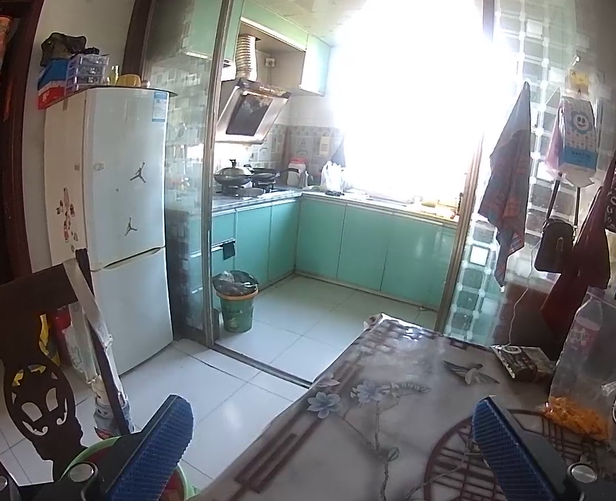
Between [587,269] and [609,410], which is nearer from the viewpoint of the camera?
[609,410]

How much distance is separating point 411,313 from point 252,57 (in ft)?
7.907

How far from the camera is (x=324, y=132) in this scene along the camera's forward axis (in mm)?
3397

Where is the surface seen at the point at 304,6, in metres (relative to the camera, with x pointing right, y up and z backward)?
(-0.070, 1.973, -2.302)

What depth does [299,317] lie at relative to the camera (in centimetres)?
244.0

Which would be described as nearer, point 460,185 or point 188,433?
point 188,433

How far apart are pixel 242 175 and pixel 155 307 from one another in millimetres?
1231

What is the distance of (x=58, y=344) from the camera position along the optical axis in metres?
1.559

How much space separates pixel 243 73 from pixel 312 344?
6.869 ft

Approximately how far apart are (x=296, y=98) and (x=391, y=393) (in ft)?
11.301

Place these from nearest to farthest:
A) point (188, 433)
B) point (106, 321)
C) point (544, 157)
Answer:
point (188, 433), point (544, 157), point (106, 321)

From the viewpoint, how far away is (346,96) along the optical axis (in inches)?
126.67

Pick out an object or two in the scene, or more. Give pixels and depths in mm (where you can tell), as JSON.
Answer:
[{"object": "white fridge", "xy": [123, 216], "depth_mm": 1509}, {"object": "clear plastic bag", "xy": [611, 341]}, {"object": "dark wrapper", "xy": [523, 360], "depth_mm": 641}, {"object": "green trash bin", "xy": [236, 301], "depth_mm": 2104}, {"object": "plastic bottle", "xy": [586, 329], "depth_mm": 503}, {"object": "dark wooden chair", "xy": [9, 375]}]

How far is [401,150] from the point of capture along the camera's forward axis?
10.031ft

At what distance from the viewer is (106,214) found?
1.424 meters

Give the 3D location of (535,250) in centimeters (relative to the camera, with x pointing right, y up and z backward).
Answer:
(80.8, 2.8, -106.2)

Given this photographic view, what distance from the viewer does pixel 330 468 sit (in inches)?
16.09

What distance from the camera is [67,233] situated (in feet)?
4.764
